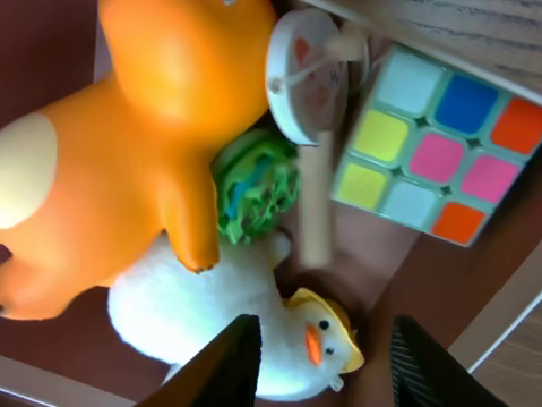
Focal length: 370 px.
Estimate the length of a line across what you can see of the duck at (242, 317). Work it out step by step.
Physical size ~ 11.5 cm
Edges: (113, 323), (346, 313)
Size in pixels = sqrt((346 - 113)**2 + (323 - 313)**2) = 233 px
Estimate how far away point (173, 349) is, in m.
0.159
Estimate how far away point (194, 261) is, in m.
0.134
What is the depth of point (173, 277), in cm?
15.4
